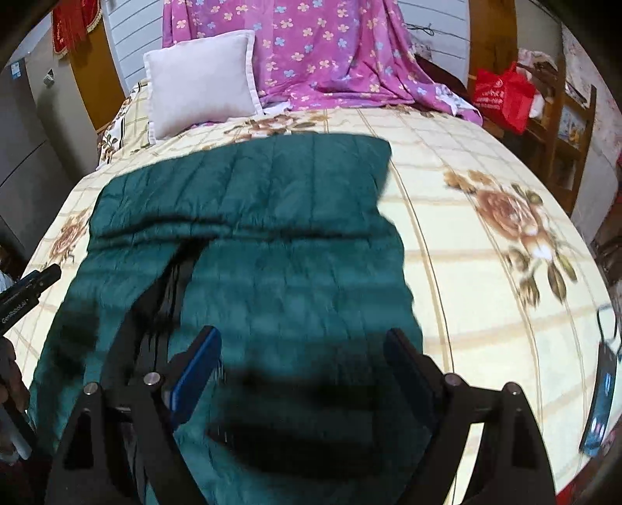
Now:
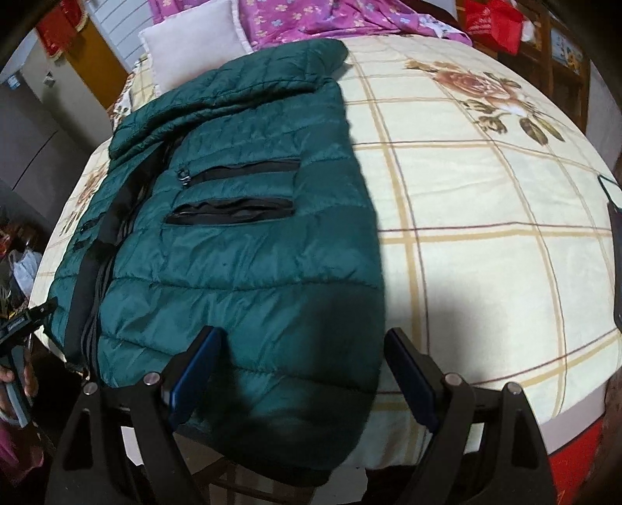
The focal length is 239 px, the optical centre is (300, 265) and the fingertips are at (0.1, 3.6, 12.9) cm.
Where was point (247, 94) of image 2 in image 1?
[286, 228]
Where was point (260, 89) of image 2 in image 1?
[305, 227]
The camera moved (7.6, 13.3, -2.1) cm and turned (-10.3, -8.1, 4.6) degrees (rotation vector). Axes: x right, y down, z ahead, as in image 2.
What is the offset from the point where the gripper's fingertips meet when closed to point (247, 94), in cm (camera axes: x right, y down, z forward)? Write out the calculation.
Same point in image 1: (286, 228)
Lens distortion: too large to triangulate
Depth by eye ≈ 22.6 cm
Right of the camera ≈ -6.3 cm
Down from the camera ≈ -20.4 cm
From the fingertips = (right, down, depth) - fingertips = (-6.3, -20.4, 22.6) - (0.1, 3.6, 12.9) = (-6.4, -24.0, 9.7) cm
Would the fingertips close on that exact spot? no
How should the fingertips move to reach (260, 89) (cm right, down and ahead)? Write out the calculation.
Same point in image 1: (305, 227)
Lens distortion: too large to triangulate
Depth by eye ≈ 22.0 cm
Right of the camera ≈ -4.7 cm
Down from the camera ≈ -20.6 cm
From the fingertips = (right, down, depth) - fingertips = (-4.7, -20.6, 22.0) - (0.1, 3.6, 12.9) = (-4.8, -24.2, 9.1) cm
Would the fingertips close on that exact spot? no
